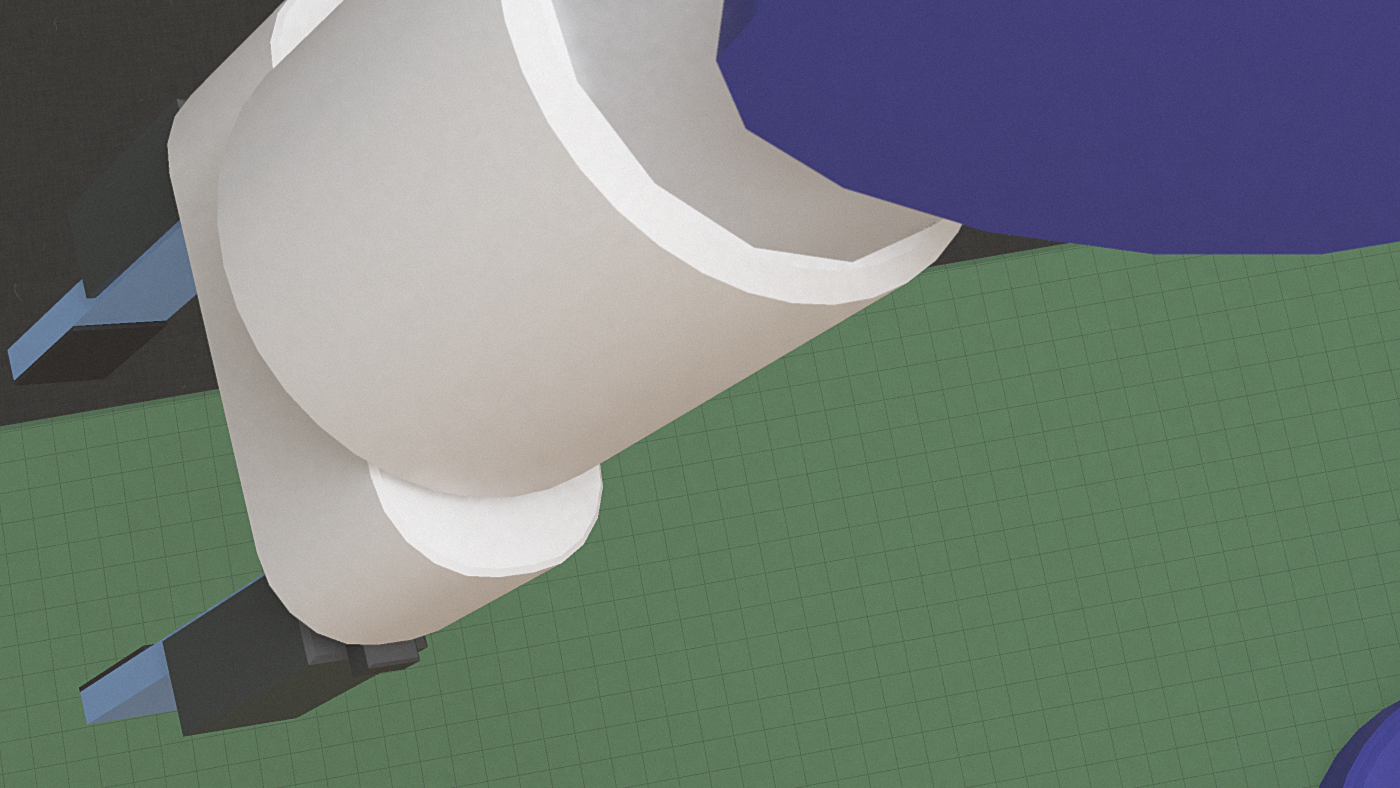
Seen from the camera, of the surface at column 1382, row 745 and the surface at column 291, row 202 the further one is the surface at column 1382, row 745.
The camera's distance to the surface at column 725, row 61 comes out to 248 mm.
Between the surface at column 1374, row 761 and the surface at column 575, row 543, the one that lies farther from the camera is the surface at column 1374, row 761.
The depth of the surface at column 1370, row 779 is 705 mm.
From the viewpoint of this photo, the surface at column 219, row 587 is 739 mm away.
